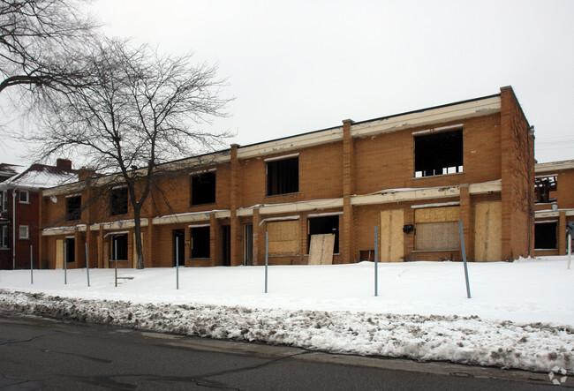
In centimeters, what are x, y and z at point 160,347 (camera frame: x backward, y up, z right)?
(-752, -255, -213)

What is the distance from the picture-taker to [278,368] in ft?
19.5

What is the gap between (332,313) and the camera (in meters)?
9.59

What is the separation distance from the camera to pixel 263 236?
26.3 metres

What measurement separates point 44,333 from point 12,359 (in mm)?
2663

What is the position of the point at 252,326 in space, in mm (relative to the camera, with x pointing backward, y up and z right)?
(-8648, -2527, -674)

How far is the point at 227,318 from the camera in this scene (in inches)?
380

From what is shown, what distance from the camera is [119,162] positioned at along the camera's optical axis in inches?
956

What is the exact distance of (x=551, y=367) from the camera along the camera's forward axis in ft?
18.1

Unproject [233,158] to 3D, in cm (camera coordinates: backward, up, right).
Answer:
(-2764, 229, -330)

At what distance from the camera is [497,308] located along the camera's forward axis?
9.39 meters

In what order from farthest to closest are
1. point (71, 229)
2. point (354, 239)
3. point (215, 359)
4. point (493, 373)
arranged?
point (71, 229) → point (354, 239) → point (215, 359) → point (493, 373)

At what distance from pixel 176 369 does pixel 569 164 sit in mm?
39640

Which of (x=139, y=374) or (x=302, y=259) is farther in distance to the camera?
(x=302, y=259)

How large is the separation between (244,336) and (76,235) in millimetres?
34191

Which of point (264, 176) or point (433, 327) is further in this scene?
point (264, 176)

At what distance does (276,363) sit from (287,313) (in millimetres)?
3582

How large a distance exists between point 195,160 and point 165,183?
4.31 meters

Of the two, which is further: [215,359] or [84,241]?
[84,241]

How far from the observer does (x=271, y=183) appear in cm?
2723

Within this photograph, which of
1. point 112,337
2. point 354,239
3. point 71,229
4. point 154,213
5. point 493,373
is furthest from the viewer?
point 71,229

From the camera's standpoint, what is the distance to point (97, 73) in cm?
1580

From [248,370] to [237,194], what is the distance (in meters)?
22.1
